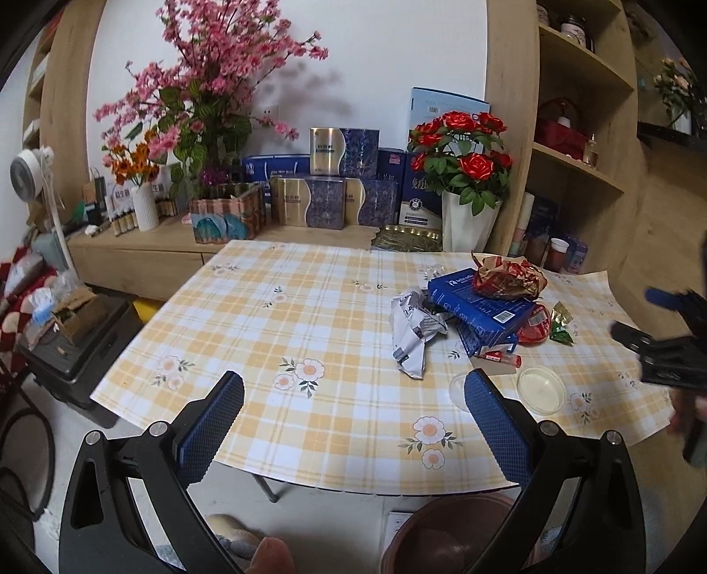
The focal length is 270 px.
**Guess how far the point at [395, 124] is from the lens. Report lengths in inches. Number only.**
32.8

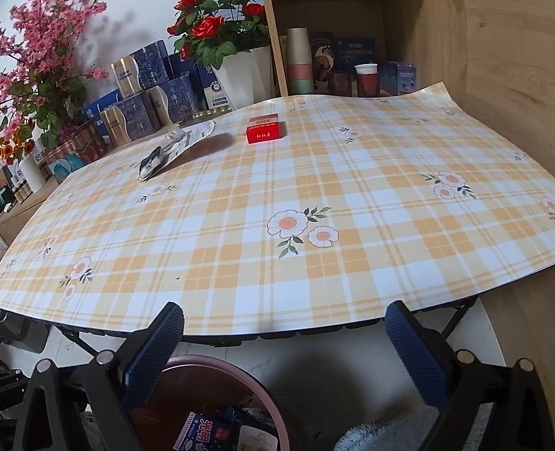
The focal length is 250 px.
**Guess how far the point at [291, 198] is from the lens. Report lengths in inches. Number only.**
10.7

